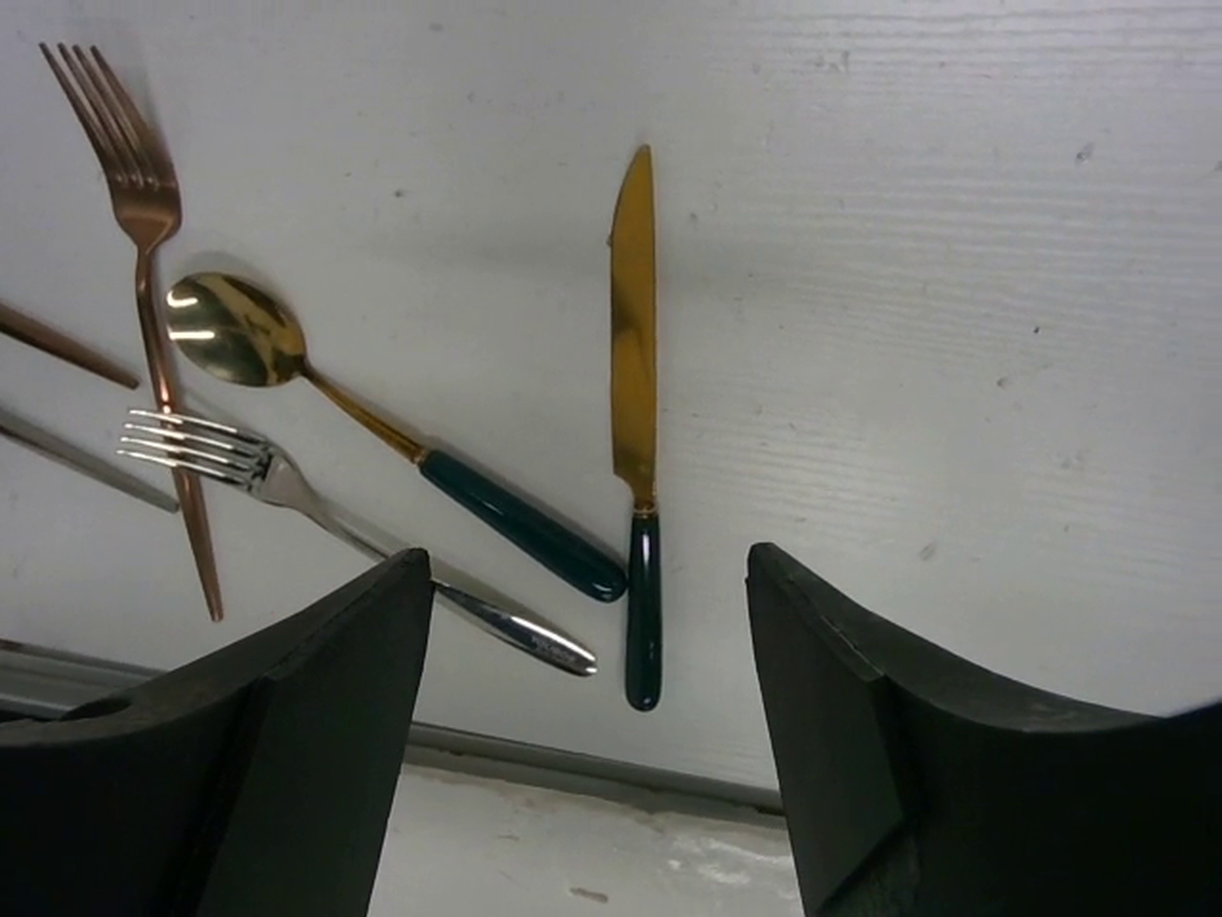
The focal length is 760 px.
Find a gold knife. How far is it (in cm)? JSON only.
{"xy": [634, 276], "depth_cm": 23.3}
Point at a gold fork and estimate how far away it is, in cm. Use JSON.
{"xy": [138, 167], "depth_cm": 25.0}
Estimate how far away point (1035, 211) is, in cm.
20.5
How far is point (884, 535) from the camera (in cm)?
25.0
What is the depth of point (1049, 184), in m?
0.20
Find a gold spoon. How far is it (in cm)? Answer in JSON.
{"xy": [226, 323], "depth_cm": 25.3}
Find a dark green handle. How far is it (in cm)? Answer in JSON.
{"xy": [583, 564], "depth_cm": 26.7}
